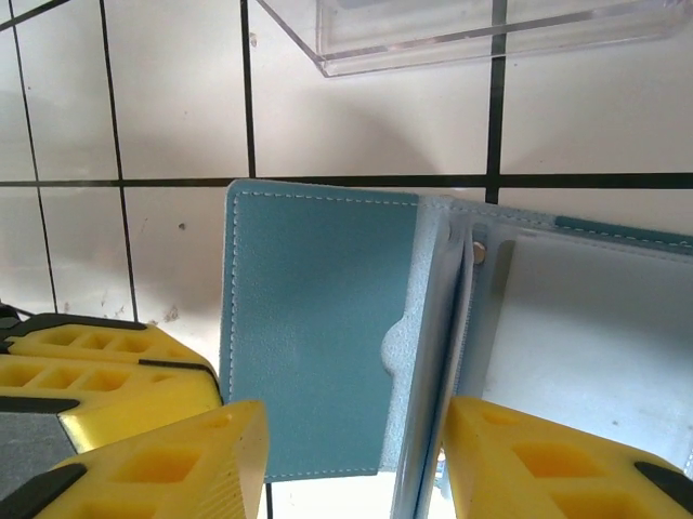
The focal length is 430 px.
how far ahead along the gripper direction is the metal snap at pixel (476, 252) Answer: 2.0 inches
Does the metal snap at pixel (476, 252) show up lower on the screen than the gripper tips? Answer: no
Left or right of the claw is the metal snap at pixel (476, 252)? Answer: right
